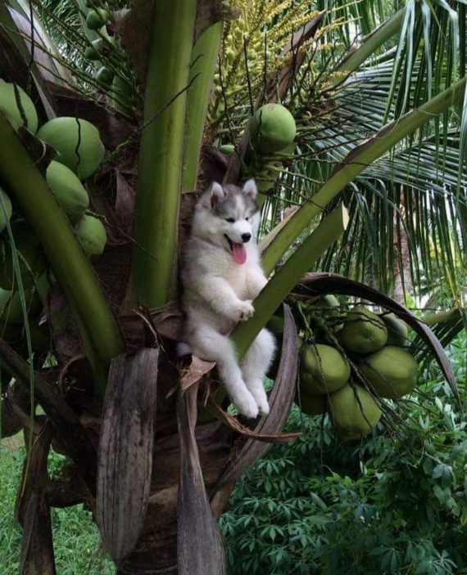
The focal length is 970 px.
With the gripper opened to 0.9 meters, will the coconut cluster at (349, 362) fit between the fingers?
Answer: Yes
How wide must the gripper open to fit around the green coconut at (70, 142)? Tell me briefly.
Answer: Roughly 0.15 meters.
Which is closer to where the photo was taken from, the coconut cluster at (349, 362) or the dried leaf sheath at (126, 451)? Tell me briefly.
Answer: The dried leaf sheath is nearer the lens.
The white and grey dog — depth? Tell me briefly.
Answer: Somewhere near 2.64 meters.
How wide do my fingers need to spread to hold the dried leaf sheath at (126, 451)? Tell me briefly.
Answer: Probably around 0.12 meters.
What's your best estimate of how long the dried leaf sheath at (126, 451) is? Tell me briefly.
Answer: About 0.50 meters.
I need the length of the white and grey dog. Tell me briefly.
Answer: around 0.64 meters
